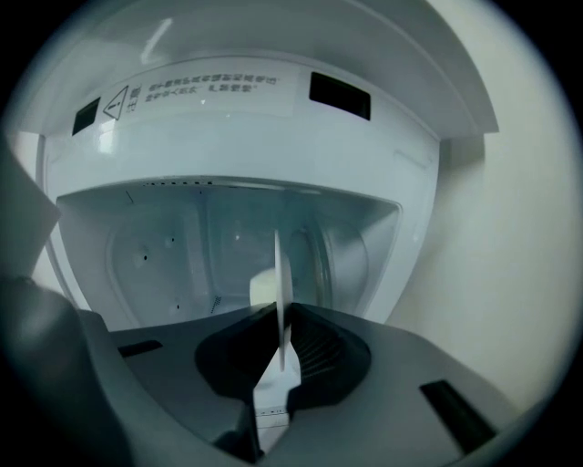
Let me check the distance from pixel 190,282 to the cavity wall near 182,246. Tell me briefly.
Just about 7.9 cm.
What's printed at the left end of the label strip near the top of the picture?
a warning symbol with an exclamation mark
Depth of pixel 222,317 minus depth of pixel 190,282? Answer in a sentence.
I'd say -16.2 cm.
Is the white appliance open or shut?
It's open, with the inside of its cavity visible.
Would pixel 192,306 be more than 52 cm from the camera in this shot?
no
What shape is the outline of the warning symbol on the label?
a triangle
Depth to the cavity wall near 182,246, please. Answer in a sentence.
The depth is 20.7 cm.
